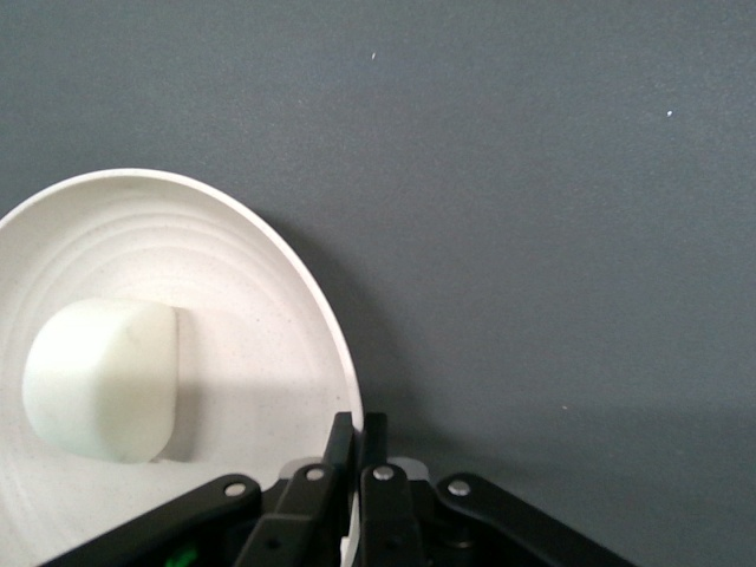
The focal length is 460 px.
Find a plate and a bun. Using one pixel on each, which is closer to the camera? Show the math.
Plate: at (248, 294), depth: about 17.4 cm
Bun: at (102, 379), depth: about 15.0 cm
Depths: 15.0 < 17.4
Closer: bun
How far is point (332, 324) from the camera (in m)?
0.153
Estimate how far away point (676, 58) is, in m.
0.152
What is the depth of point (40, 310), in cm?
18.6
